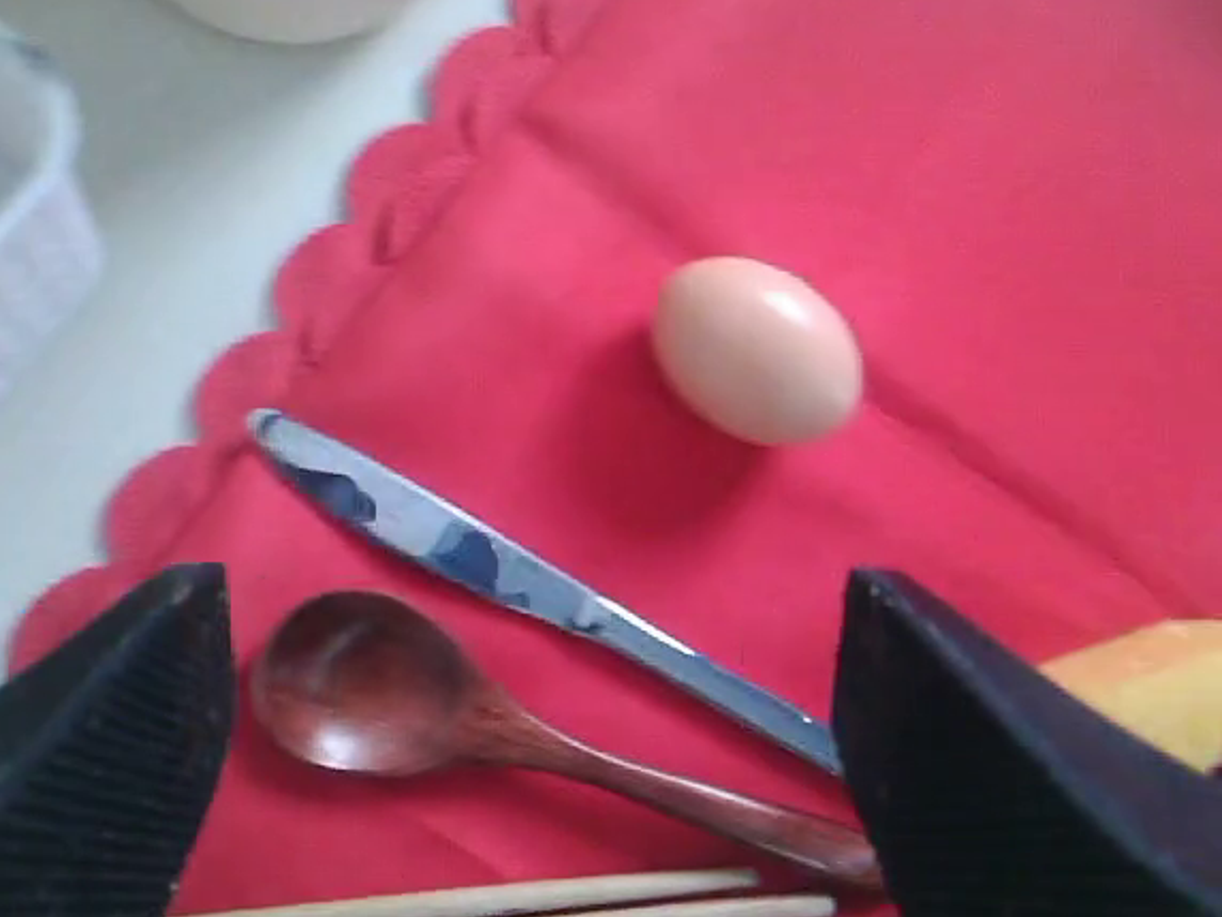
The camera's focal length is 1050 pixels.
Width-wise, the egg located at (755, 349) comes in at 5.4 centimeters.
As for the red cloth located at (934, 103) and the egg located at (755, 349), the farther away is the red cloth.
